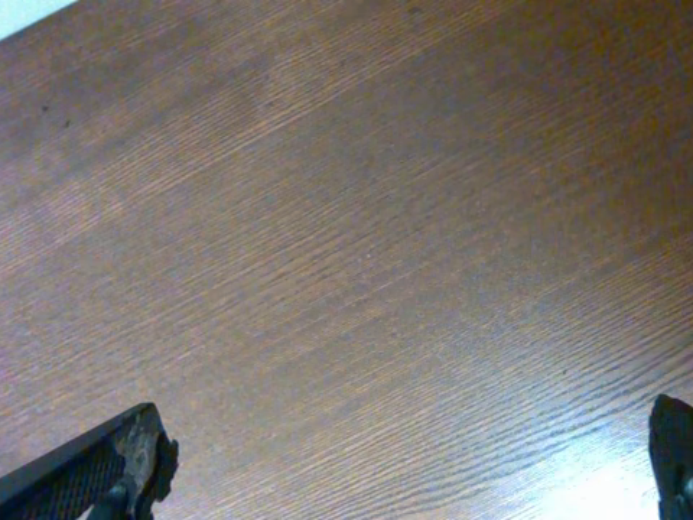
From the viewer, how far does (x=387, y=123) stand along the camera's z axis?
1.034 feet

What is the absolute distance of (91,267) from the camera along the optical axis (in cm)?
33.2

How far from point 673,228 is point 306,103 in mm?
258

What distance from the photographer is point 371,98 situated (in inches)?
12.50

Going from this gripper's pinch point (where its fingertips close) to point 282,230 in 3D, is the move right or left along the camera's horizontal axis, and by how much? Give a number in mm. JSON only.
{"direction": "left", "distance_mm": 51}

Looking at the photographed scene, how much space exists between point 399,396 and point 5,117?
33.4 centimetres

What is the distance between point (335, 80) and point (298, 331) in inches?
6.77

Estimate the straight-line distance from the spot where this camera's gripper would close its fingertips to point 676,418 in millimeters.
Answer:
53

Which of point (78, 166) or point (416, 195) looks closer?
point (416, 195)

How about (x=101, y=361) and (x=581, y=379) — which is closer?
(x=581, y=379)

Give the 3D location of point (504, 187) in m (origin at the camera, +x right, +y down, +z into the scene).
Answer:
(0.105, -0.048, 0.303)

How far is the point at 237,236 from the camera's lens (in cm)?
32.2

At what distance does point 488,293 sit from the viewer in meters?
0.30

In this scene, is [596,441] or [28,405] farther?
[28,405]

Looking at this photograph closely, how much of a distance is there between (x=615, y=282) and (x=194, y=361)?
28.3cm

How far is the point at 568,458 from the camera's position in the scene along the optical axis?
288 millimetres

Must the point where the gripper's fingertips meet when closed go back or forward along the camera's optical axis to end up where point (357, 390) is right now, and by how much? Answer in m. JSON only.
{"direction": "forward", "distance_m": 0.213}

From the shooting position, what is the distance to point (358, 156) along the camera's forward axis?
0.32 m

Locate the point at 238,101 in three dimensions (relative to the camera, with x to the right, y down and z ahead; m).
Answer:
(-0.073, -0.109, 0.328)

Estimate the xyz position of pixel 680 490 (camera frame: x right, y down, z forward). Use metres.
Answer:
(0.057, 0.039, 0.074)

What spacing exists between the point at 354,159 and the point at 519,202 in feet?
0.37

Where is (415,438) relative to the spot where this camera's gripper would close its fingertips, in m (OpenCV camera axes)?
(0.036, 0.081, 0.206)

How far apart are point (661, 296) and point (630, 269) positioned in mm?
27

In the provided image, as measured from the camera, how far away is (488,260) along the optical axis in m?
0.30

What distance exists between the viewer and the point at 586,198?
11.66 inches
